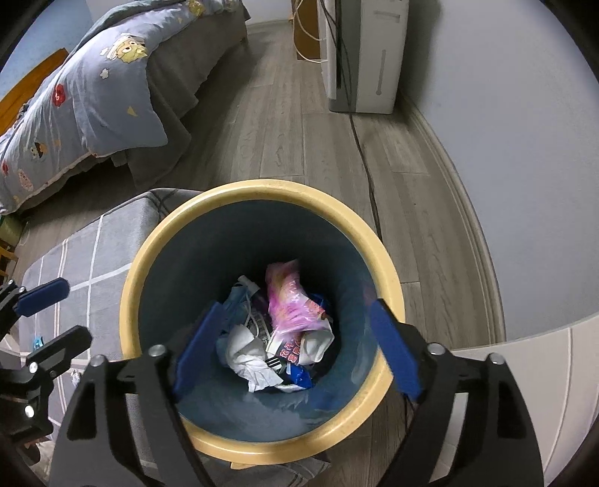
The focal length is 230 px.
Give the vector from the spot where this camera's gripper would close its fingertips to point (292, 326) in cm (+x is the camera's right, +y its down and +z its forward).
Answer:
(-0.7, 6.9, 15.6)

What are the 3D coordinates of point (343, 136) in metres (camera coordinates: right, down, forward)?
(0.143, -0.334, 0.637)

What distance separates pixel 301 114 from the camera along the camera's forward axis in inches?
27.88

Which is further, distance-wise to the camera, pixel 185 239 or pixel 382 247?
pixel 185 239

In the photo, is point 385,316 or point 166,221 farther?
point 166,221

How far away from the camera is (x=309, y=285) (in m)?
0.34

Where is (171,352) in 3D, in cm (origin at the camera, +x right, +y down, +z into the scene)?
(-4.7, 4.0, 7.0)

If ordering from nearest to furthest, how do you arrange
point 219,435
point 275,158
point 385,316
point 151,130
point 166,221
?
point 385,316 < point 219,435 < point 166,221 < point 151,130 < point 275,158

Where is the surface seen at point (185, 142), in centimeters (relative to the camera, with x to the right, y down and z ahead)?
(-34.6, -32.0, 60.8)

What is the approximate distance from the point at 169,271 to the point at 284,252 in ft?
0.49

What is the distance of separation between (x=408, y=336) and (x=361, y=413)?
97mm

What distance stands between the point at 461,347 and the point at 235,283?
46.5 centimetres

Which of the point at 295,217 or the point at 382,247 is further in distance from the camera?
the point at 295,217

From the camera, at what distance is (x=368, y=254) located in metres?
0.18

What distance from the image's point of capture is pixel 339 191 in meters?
0.54

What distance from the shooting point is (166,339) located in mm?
215

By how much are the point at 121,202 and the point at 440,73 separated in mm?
1054

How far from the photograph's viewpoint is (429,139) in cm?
54.1

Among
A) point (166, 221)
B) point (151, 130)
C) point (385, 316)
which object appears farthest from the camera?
point (151, 130)

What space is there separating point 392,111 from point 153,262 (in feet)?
2.85

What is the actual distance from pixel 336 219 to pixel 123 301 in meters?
0.22

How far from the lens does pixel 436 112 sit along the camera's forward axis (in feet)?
1.57

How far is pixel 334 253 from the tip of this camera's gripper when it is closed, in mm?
124

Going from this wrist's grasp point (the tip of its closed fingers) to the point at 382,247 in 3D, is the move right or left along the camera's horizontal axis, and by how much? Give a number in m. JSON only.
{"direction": "right", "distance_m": 0.070}

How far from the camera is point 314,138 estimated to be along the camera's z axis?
25.13 inches

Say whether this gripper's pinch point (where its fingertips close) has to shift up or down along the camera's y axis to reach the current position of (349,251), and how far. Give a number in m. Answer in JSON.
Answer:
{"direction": "up", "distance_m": 0.031}

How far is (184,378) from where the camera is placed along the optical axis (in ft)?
0.21
